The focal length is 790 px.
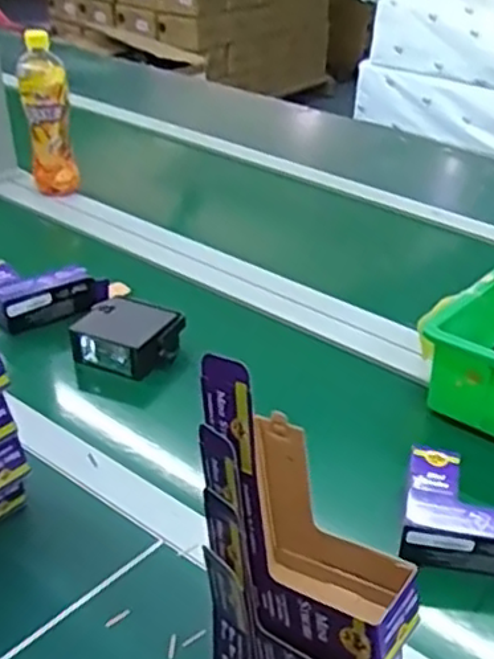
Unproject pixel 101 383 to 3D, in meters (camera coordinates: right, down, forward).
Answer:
(-0.159, 0.060, 0.876)

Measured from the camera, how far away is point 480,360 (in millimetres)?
703

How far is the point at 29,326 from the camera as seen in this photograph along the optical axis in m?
0.892

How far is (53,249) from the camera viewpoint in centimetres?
122.4

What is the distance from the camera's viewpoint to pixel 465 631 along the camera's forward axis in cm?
54.0

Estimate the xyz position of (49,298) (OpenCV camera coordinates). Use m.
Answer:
(-0.218, -0.032, 0.905)

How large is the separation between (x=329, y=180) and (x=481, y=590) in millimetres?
631

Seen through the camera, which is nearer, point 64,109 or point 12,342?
point 12,342

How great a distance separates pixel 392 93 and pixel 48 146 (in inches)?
46.97

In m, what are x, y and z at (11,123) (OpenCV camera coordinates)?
(-0.367, -0.317, 1.318)

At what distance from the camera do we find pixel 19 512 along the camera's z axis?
0.633 metres

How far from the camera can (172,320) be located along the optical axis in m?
0.861

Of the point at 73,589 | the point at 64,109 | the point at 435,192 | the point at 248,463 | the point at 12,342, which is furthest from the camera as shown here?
the point at 435,192

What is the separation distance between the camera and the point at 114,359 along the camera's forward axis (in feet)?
2.856

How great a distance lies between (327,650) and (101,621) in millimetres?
223

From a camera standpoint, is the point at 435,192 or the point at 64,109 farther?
the point at 435,192

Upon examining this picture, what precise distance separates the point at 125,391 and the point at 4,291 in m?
0.180

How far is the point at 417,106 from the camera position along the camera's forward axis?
208.1cm

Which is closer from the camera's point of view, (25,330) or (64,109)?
(25,330)

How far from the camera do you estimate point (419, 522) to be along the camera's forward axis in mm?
585

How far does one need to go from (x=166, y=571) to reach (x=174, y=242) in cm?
63.8

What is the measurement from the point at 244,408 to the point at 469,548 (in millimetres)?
300

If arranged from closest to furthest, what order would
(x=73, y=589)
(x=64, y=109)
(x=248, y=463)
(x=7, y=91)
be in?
1. (x=248, y=463)
2. (x=73, y=589)
3. (x=64, y=109)
4. (x=7, y=91)
